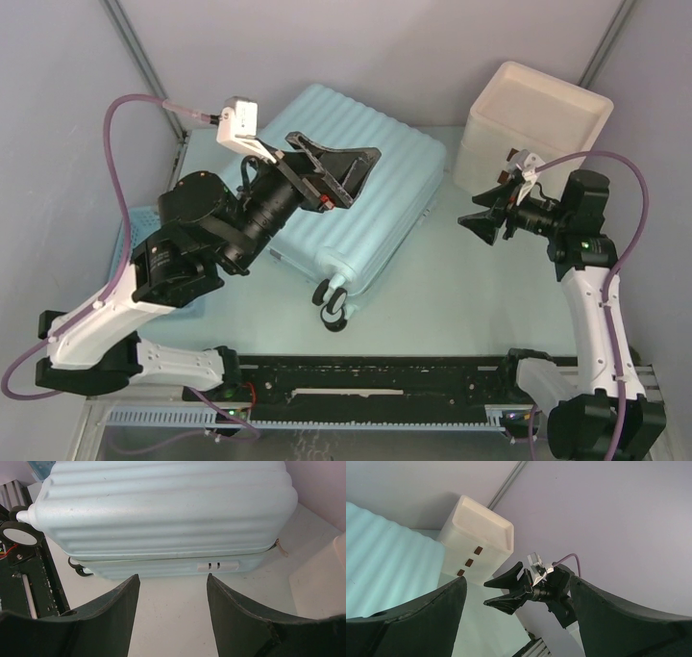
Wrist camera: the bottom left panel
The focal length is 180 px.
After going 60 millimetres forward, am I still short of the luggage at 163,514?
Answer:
Yes
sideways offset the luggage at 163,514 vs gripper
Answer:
Maybe 0.014 metres left.
